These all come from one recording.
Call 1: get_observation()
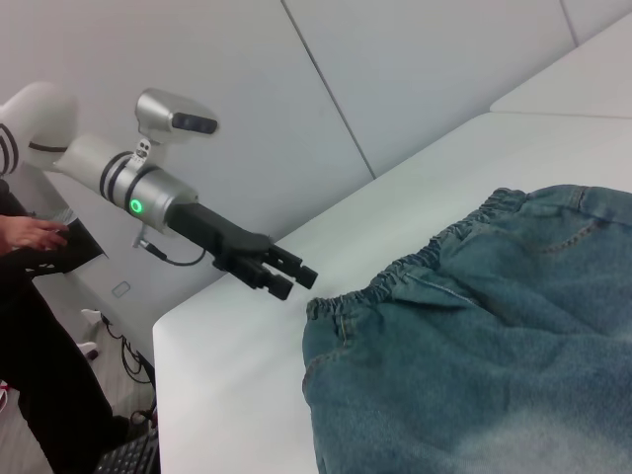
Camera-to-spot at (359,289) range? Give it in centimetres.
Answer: 62.2 centimetres
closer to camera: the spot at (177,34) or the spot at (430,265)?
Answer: the spot at (430,265)
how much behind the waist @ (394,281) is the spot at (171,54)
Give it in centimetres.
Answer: 24.6 centimetres
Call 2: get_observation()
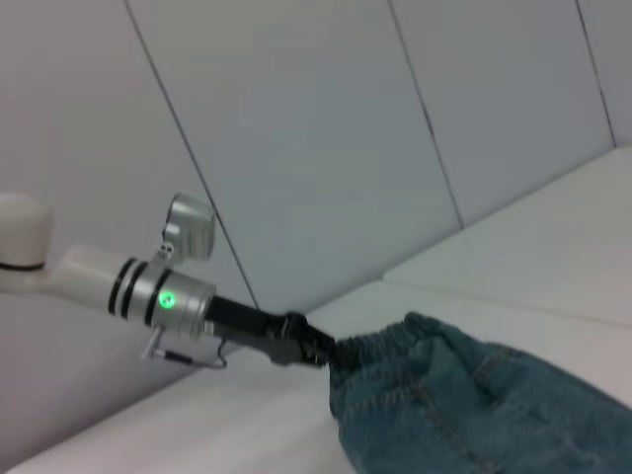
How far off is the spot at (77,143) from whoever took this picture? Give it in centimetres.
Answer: 75.8 centimetres
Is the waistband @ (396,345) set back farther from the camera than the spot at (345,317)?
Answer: no
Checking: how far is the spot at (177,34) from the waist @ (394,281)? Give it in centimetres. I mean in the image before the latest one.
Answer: 46.3 centimetres
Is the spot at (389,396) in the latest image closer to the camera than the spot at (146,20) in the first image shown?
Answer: yes
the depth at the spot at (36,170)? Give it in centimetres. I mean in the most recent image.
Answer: 74.3 centimetres
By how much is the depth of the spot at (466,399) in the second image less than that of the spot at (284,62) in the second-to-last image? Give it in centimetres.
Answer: 34.9 centimetres
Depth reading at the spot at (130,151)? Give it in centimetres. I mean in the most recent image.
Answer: 78.4 centimetres
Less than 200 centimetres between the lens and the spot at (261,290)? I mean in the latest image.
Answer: yes
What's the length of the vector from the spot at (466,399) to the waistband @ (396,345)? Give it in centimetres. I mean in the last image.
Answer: 10.5 centimetres
